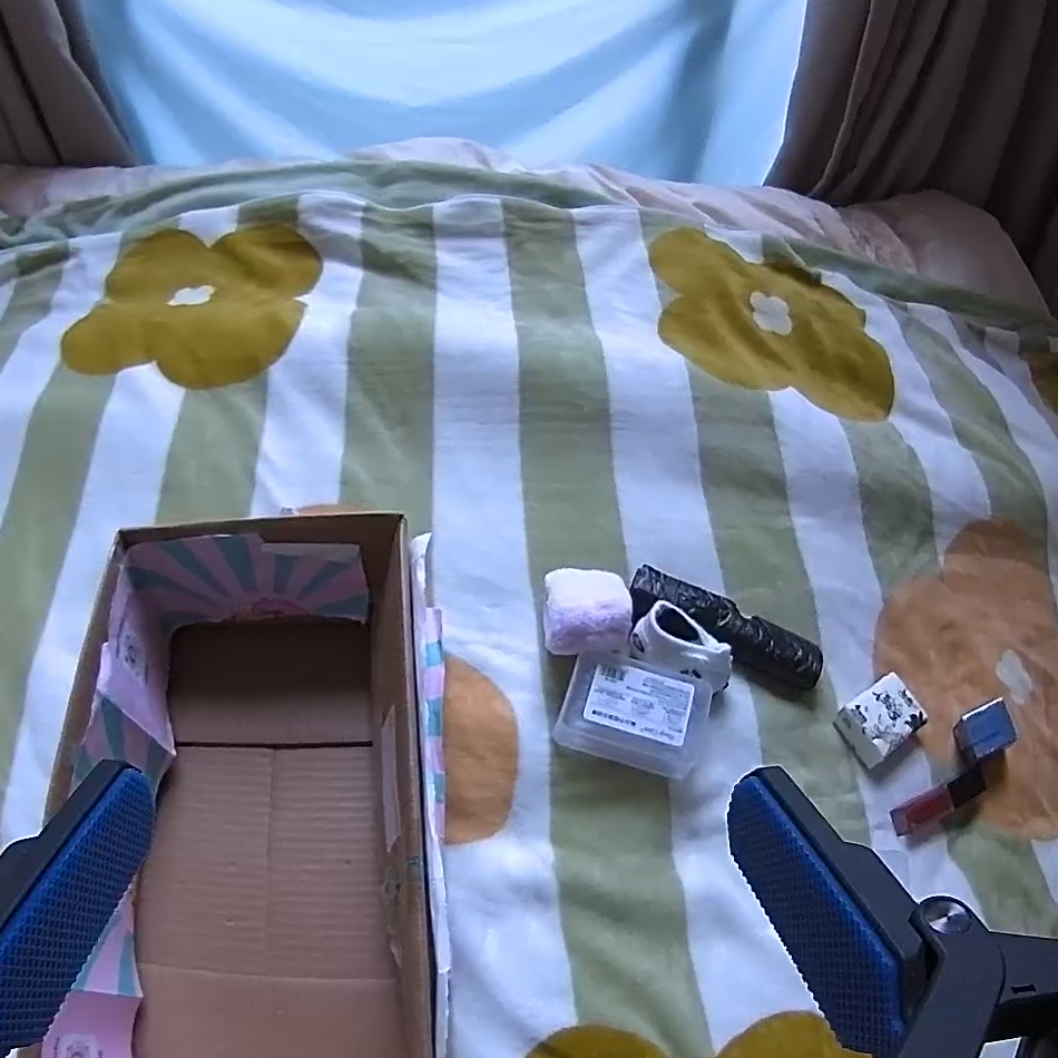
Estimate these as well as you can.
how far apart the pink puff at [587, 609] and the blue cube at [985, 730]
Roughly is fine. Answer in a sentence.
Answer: My estimate is 12 in.
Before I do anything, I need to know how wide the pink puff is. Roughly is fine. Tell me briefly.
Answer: Probably around 2 in.
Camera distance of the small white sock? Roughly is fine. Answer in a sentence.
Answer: The camera is 16 in from the small white sock.
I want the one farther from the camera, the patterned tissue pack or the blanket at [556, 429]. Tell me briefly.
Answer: the blanket
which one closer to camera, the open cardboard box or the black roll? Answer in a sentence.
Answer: The open cardboard box is nearer.
